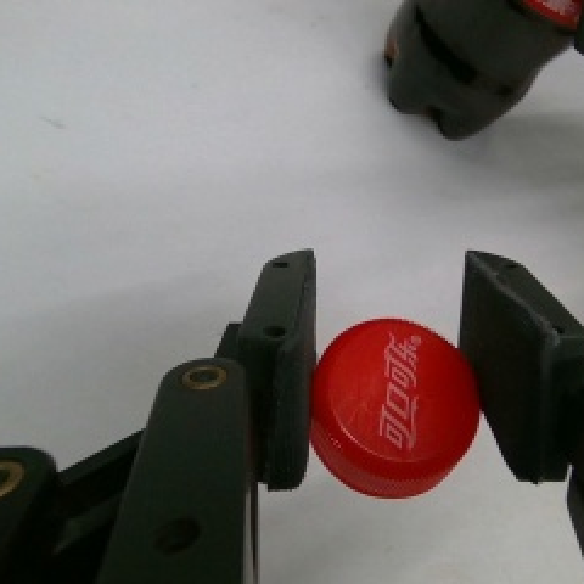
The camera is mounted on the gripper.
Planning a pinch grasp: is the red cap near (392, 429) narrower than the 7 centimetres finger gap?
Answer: yes
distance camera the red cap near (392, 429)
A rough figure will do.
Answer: Depth: 9 centimetres.
